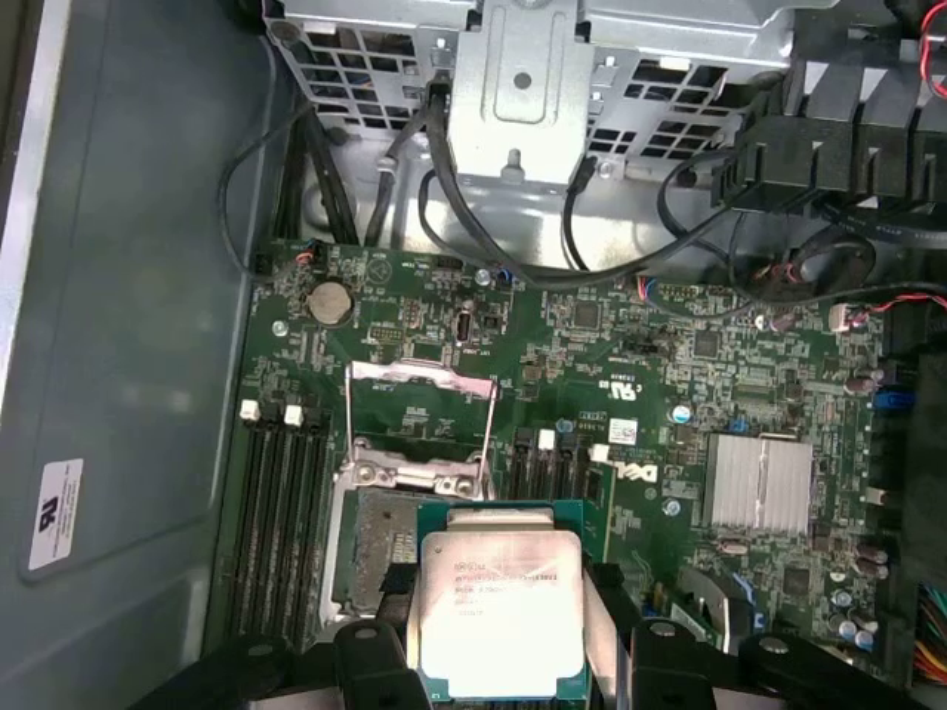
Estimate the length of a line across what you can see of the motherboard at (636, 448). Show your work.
Physical size: about 30.2 cm
Edges: (231, 445), (869, 450)
Size in the image = sqrt((869 - 231)^2 + (450 - 445)^2) = 638 px
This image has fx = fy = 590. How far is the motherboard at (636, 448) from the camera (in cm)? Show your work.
Distance = focal length * physical size / size in the image = 590 * 30.2 / 638 = 27.9 cm
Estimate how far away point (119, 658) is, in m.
0.214
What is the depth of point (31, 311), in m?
0.146
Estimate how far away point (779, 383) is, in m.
0.278
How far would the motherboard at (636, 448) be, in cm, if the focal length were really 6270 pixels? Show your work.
Distance = focal length * physical size / size in the image = 6270 * 30.2 / 638 = 296.8 cm
